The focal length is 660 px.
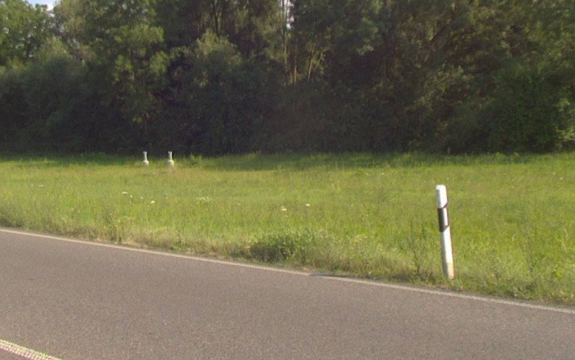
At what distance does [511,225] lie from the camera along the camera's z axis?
13005 mm

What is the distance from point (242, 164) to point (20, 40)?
4549cm

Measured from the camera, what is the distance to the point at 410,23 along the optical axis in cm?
4264

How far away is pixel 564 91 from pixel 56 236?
32.0 metres

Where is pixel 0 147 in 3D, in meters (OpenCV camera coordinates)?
(-26.40, -2.86, 57.58)

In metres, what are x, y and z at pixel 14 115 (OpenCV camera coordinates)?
(-24.74, -5.61, 56.53)

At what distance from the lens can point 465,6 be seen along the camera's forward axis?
133 feet

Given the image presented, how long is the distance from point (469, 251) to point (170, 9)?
47.7m

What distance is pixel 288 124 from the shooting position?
147 feet

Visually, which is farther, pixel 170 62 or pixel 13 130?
pixel 13 130

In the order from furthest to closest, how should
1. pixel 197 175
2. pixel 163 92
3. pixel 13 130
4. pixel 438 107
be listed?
pixel 13 130
pixel 163 92
pixel 438 107
pixel 197 175

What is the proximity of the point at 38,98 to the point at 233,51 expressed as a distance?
64.8 feet

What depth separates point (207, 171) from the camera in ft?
113

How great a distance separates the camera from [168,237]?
10.1m

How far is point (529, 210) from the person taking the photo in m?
15.3

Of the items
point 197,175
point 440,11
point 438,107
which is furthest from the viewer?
point 440,11

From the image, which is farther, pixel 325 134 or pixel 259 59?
pixel 259 59

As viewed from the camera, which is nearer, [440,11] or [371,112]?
[371,112]

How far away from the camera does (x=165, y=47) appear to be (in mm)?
48082

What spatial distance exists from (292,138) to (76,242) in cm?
3426

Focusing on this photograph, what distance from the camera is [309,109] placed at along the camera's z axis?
1708 inches

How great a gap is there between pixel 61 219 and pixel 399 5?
126ft

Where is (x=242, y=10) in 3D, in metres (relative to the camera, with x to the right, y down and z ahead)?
(-3.54, -12.61, 49.87)
